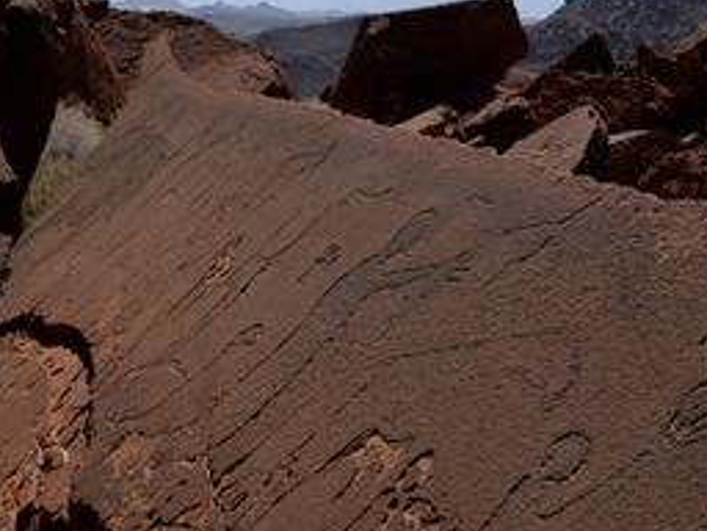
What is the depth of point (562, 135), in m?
3.72
